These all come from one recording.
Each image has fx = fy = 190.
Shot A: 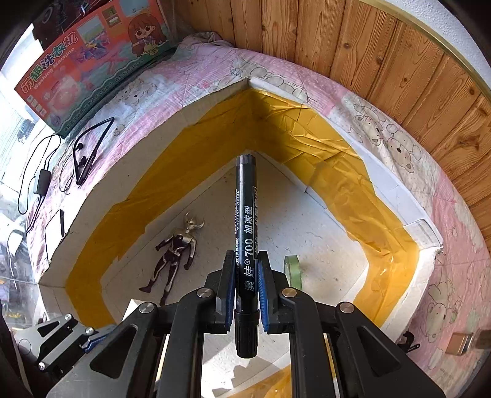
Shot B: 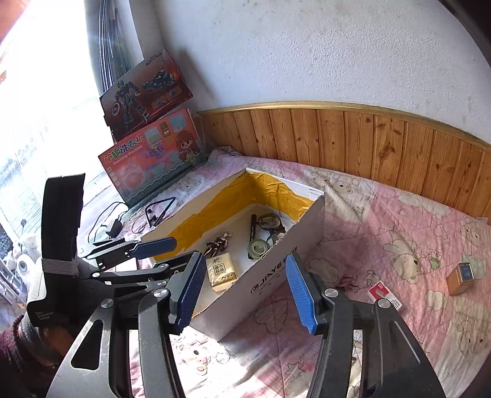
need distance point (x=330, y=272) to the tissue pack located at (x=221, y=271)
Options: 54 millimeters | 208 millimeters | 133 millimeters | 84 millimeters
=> 208 millimeters
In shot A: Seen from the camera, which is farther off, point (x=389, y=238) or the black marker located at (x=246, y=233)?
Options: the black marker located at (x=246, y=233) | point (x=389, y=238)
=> point (x=389, y=238)
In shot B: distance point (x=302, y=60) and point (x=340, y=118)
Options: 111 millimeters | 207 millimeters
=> 207 millimeters
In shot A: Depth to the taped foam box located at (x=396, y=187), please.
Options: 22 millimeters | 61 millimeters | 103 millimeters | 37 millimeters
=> 103 millimeters
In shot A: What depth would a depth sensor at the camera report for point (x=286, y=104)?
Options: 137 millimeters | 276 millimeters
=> 137 millimeters
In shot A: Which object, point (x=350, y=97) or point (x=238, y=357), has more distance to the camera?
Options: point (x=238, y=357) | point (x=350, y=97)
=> point (x=350, y=97)
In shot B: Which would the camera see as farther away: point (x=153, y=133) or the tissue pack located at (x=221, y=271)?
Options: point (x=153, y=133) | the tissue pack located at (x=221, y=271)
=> point (x=153, y=133)
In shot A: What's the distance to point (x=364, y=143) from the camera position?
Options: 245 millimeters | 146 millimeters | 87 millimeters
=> 245 millimeters
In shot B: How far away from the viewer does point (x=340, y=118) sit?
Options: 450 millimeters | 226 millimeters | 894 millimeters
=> 450 millimeters
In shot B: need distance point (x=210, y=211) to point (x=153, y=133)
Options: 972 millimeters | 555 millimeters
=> 555 millimeters
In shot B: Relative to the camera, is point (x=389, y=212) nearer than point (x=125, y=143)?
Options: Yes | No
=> Yes
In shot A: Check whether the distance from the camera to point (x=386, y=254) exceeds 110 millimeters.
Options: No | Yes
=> Yes
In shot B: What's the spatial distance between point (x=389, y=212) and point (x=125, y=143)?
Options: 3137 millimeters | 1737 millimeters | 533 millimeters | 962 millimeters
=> 962 millimeters
